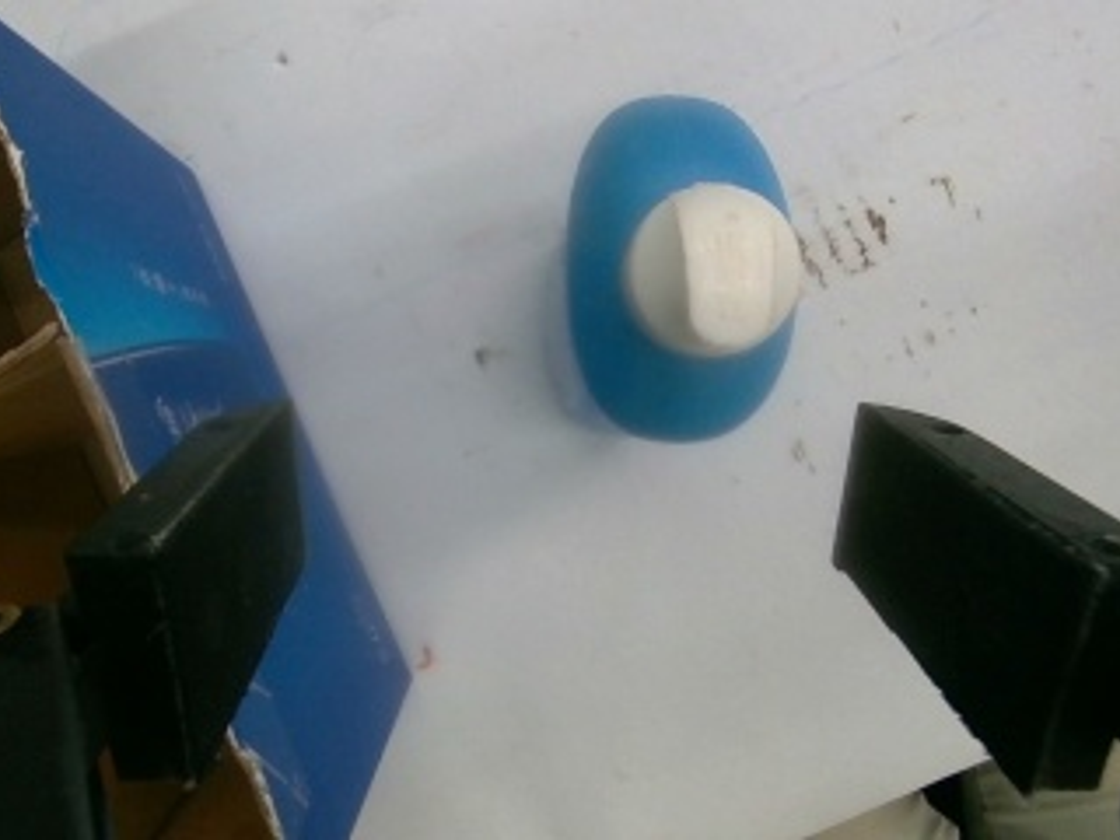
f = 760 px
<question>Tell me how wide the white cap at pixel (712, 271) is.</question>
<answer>Probably around 1.3 inches.</answer>
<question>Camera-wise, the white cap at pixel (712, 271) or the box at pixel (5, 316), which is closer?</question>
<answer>It looks like the white cap is nearer.</answer>
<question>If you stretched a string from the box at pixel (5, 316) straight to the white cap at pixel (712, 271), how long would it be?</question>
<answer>Around 12.1 inches, point to point.</answer>
